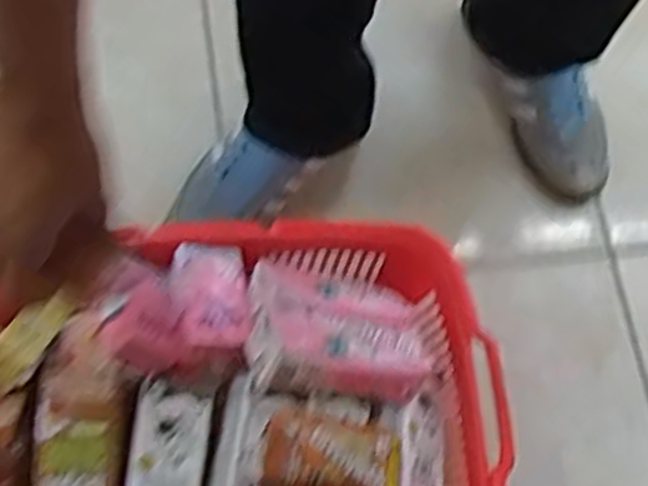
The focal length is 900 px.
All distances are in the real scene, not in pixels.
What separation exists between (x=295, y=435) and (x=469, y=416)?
154 millimetres

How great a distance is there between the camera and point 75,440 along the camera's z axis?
61.9 centimetres

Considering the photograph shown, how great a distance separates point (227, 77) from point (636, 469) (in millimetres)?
592

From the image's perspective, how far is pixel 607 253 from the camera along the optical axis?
37.74 inches

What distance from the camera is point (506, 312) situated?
943 mm

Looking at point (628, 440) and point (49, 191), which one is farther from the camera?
point (628, 440)

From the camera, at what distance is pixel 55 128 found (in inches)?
17.84

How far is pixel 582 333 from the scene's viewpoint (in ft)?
3.08

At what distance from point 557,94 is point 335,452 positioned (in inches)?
19.41

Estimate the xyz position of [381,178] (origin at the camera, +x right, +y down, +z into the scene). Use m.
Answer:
(0.062, -0.068, 0.961)

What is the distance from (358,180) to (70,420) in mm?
446

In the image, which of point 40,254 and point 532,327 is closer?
point 40,254

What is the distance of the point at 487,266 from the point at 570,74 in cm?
21.3

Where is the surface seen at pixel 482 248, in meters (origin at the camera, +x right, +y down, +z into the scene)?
(0.167, 0.006, 0.954)

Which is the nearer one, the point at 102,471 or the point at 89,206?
the point at 89,206

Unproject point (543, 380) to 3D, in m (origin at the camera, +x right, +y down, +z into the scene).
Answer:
(0.224, 0.140, 0.924)

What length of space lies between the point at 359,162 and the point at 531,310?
0.24 m

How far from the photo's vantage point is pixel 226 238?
2.257ft

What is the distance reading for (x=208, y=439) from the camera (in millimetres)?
636

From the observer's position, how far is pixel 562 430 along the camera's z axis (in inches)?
35.78

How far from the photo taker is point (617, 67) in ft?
3.31

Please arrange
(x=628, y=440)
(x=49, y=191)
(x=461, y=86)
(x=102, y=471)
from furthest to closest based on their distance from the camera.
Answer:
(x=461, y=86) > (x=628, y=440) > (x=102, y=471) > (x=49, y=191)

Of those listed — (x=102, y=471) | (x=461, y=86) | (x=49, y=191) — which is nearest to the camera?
(x=49, y=191)
